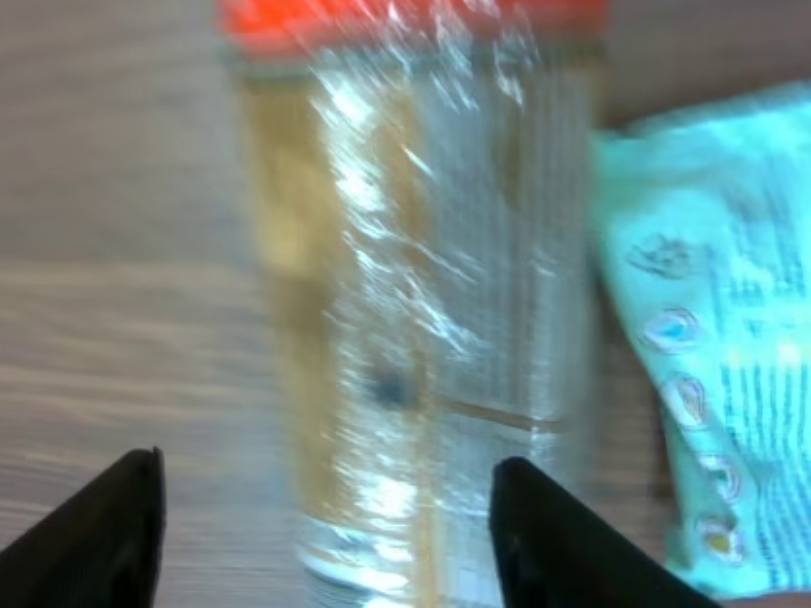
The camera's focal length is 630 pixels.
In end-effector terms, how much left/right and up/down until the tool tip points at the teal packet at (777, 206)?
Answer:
right: 0.095 m / up: 0.025 m
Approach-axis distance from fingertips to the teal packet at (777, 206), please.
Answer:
approx. 0.055 m
